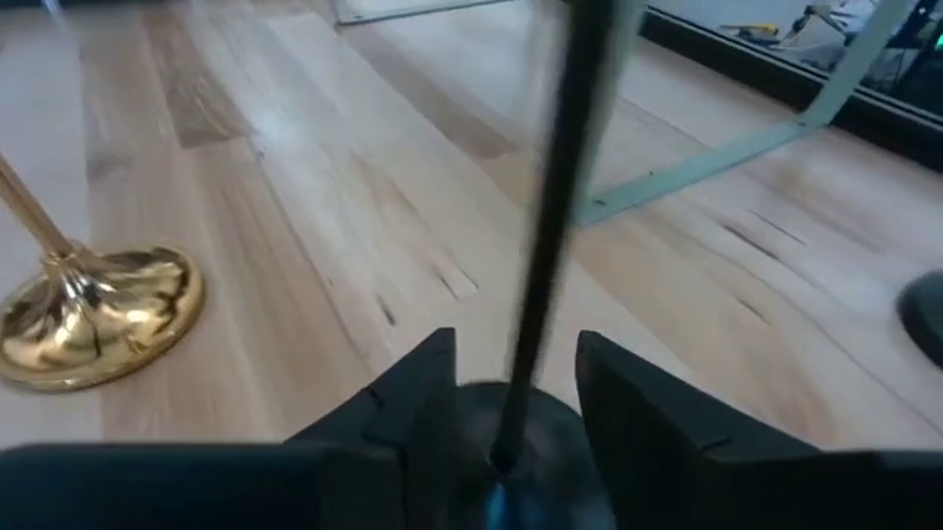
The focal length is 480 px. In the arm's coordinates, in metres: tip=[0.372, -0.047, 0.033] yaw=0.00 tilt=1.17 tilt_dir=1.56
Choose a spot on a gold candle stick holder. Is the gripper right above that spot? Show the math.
Gold candle stick holder: at (99, 314)
Where the gripper would land: (503, 450)
Gap right in the image ≈ -0.134 m
Gap up in the image ≈ 0.037 m
Image right, in the arm's axes = (cos(yaw), sin(yaw)) = (cos(0.00), sin(0.00)) = (1.000, 0.000)
Image up, in the arm's axes = (-sin(yaw), cos(yaw)) = (0.000, 1.000)
Move = gap right × image right + gap up × image up = -0.134 × (1.000, 0.000) + 0.037 × (0.000, 1.000) = (-0.134, 0.037) m
New position = tip + move = (0.372, -0.047) + (-0.134, 0.037) = (0.238, -0.010) m
Length of the move = √((-0.134)² + 0.037²) = 0.139 m
Lined up (within 0.02 m)? 0.139 ≥ 0.02, so no
